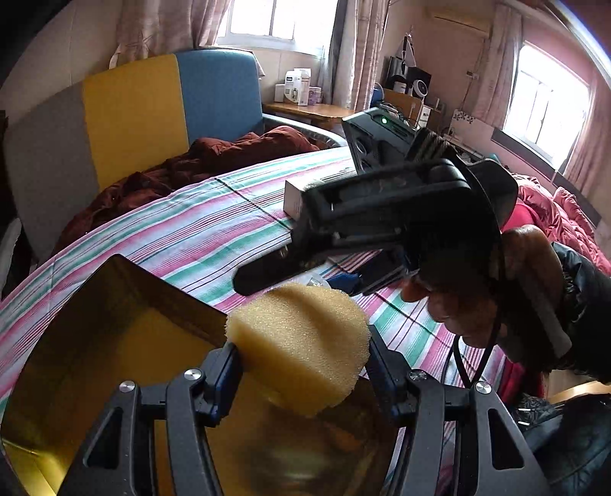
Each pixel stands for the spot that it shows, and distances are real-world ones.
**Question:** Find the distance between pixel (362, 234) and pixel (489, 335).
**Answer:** 97 mm

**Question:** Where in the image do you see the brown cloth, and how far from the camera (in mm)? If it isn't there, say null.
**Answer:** (214, 160), 608 mm

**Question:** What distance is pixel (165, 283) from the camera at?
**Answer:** 157 mm

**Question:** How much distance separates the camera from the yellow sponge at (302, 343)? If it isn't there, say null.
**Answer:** 94 mm

